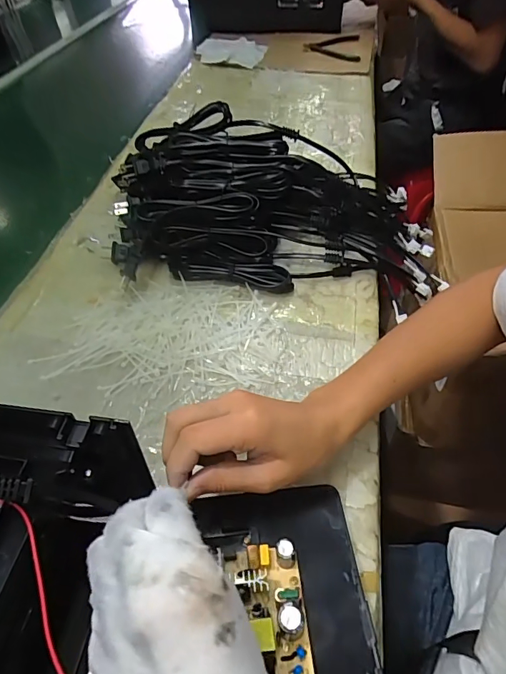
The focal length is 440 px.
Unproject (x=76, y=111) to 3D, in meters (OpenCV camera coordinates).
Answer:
(-0.599, -0.764, 1.494)

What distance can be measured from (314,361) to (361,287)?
0.132 metres

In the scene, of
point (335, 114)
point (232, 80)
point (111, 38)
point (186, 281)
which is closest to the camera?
point (186, 281)

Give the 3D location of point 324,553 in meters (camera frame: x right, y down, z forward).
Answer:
(0.051, 0.155, 0.310)

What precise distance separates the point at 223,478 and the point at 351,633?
12.6 cm

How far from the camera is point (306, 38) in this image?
1.097 meters

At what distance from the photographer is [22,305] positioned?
49.7cm

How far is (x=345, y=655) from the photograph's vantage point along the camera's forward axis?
26.6 centimetres

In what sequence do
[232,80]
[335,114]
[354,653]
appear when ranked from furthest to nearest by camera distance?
[232,80], [335,114], [354,653]

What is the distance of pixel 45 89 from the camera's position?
1.377 meters

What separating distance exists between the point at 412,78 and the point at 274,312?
1129 mm

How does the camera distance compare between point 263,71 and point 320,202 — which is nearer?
point 320,202

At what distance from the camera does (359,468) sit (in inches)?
14.29

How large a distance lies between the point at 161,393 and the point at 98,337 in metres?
0.102

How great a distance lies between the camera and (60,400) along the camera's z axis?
41.4 centimetres

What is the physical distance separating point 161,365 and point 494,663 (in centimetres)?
34.2

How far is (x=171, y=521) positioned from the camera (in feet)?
0.684

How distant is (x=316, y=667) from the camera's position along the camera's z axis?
26.0 cm

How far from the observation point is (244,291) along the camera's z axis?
506mm

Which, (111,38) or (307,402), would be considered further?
(111,38)

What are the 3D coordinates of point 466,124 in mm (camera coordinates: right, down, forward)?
(622, -620, 1306)

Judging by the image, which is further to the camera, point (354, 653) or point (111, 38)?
point (111, 38)

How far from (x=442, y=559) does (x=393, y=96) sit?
4.364ft
